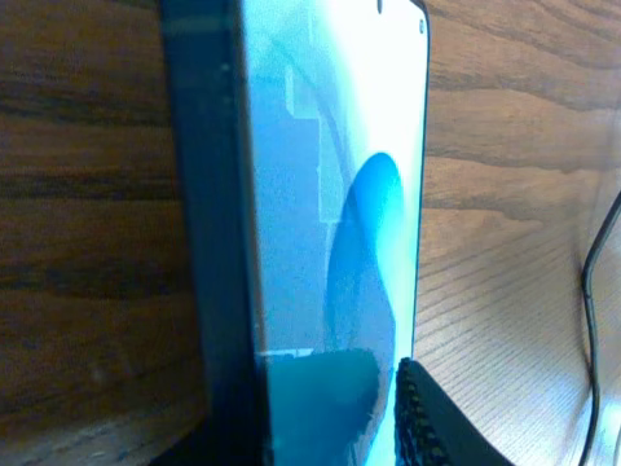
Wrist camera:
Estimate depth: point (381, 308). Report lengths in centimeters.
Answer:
9.5
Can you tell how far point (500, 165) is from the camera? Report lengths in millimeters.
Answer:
137
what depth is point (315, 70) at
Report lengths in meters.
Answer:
0.072
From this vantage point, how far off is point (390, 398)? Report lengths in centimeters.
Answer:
10.1
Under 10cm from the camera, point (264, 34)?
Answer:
Yes
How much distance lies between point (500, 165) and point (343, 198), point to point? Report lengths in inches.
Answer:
3.2
